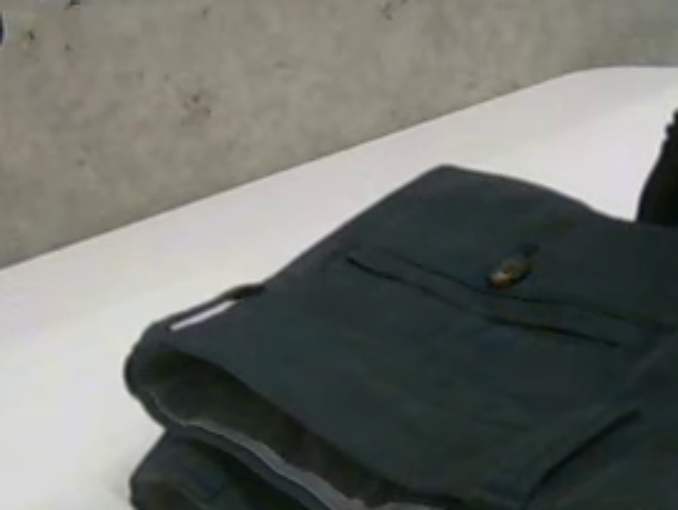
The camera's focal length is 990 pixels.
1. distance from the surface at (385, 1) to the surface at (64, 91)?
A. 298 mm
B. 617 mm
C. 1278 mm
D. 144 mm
A
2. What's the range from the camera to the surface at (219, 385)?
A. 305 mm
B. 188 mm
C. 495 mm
A
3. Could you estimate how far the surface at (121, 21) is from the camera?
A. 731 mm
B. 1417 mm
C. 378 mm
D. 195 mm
A
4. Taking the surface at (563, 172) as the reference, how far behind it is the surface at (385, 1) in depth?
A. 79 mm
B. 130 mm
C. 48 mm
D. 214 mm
D
